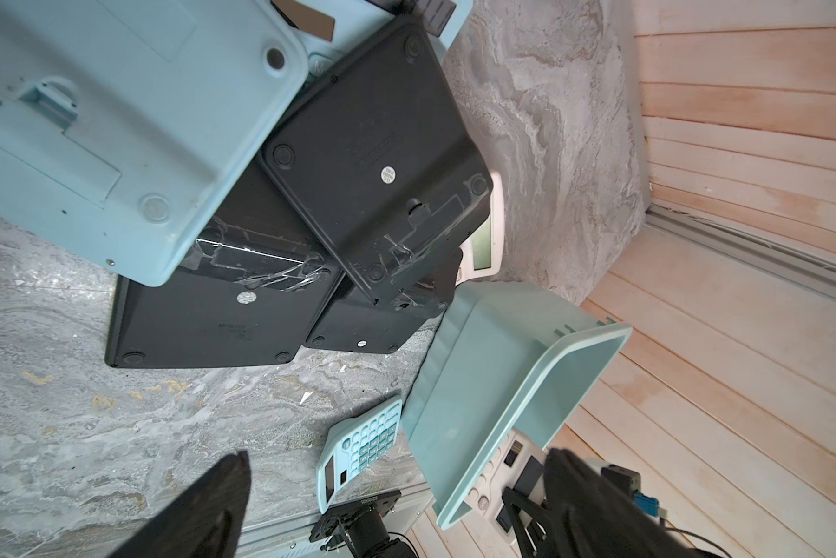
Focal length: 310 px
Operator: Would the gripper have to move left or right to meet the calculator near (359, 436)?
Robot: Confirmed: left.
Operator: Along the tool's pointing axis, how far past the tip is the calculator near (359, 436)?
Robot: 21.9 centimeters.
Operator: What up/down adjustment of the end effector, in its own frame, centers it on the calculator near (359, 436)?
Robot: It's 26.2 centimeters down.
